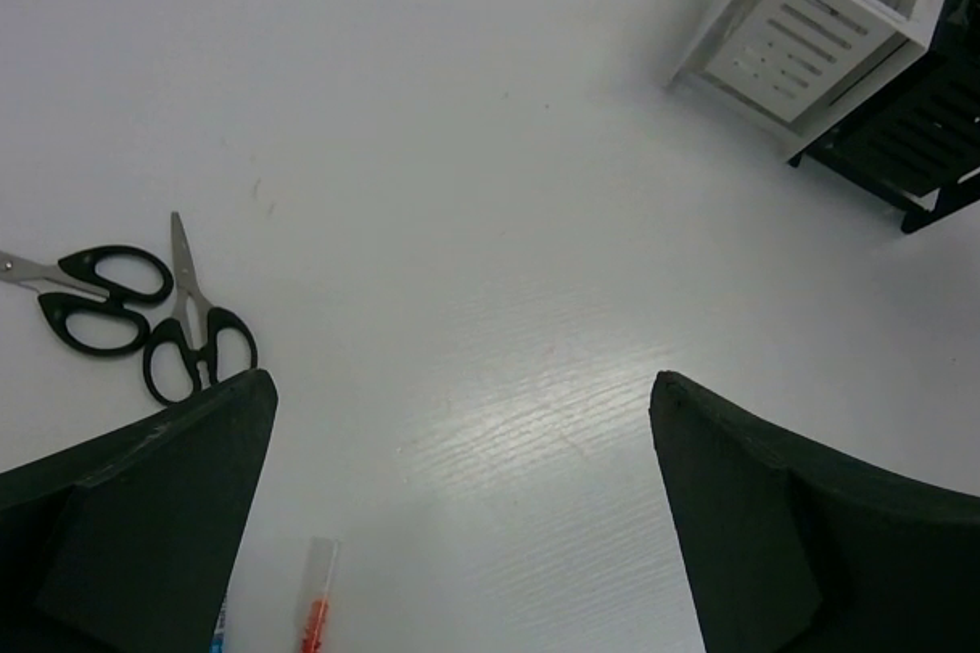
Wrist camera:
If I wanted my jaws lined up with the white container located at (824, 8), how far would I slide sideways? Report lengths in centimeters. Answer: 20.5 cm to the right.
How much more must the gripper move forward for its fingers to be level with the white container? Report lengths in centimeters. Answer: Roughly 28.6 cm.
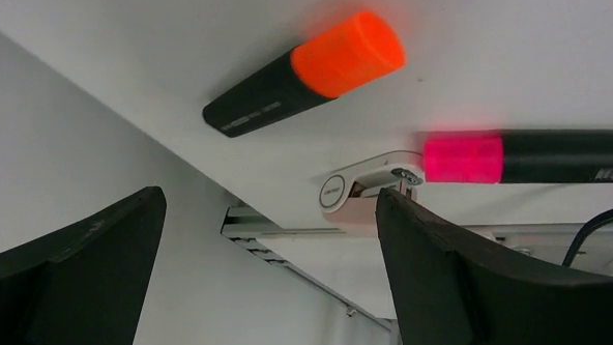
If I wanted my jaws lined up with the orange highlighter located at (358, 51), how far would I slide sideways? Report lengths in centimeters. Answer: 3.0 cm to the right.
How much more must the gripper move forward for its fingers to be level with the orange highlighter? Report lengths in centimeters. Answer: Roughly 2.7 cm.
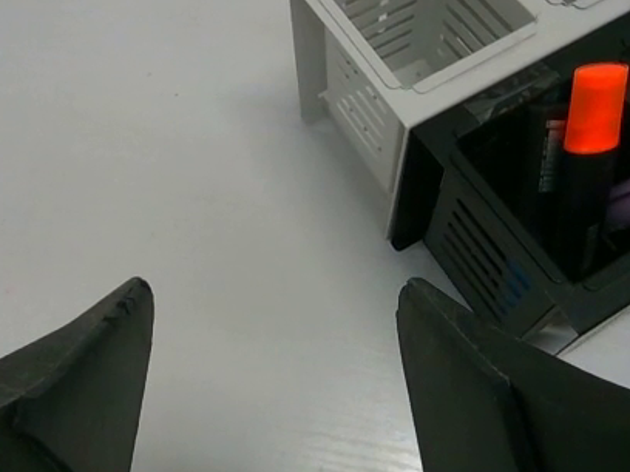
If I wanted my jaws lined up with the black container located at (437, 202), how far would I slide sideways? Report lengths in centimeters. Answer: 8.1 cm to the right.
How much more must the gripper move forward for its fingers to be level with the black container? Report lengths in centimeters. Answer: Roughly 11.9 cm.
